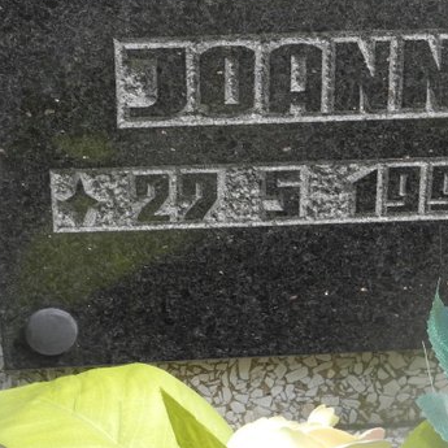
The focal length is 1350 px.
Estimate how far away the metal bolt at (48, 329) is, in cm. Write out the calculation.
Edge pixels: (24, 332), (78, 332)
Physical size ≈ 3.3 cm
Size in pixels = 78 − 24 = 54 px
Depth = focal length × physical size / size in pixels = 1350 × 3.3 / 54 = 82.5 cm
